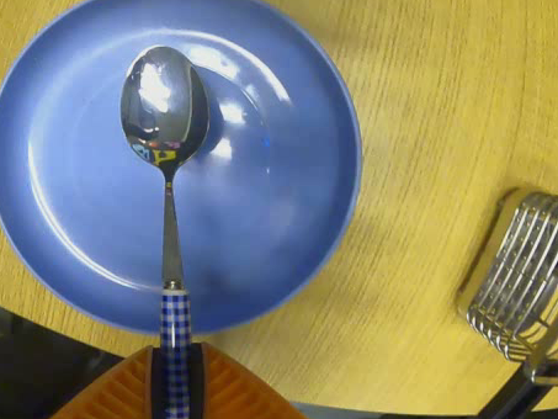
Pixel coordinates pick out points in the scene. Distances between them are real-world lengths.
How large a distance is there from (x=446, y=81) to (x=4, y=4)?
0.966 feet

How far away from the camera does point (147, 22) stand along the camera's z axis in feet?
0.63

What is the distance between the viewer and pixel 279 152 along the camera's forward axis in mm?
218

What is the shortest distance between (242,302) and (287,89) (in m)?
0.13

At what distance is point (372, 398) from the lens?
26.1 centimetres

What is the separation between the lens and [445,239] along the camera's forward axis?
0.792 feet

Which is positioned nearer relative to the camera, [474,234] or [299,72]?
[299,72]

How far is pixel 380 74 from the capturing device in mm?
220

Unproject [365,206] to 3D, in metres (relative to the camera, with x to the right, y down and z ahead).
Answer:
(0.051, -0.002, 0.233)

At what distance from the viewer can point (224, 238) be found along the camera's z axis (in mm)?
225

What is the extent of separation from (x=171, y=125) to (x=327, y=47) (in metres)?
0.11

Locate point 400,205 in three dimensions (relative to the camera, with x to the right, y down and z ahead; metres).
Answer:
(0.074, -0.002, 0.235)

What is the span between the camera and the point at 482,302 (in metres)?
0.23

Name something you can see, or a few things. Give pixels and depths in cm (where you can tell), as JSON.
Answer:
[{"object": "blue plate", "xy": [74, 201], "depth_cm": 21.2}, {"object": "round wooden table", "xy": [430, 40], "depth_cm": 21.8}, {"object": "wire cutlery holder", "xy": [553, 275]}]

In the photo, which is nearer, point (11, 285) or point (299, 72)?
point (299, 72)

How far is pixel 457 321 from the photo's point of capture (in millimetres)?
255

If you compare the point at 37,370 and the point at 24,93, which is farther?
the point at 37,370

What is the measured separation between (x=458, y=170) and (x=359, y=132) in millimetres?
85
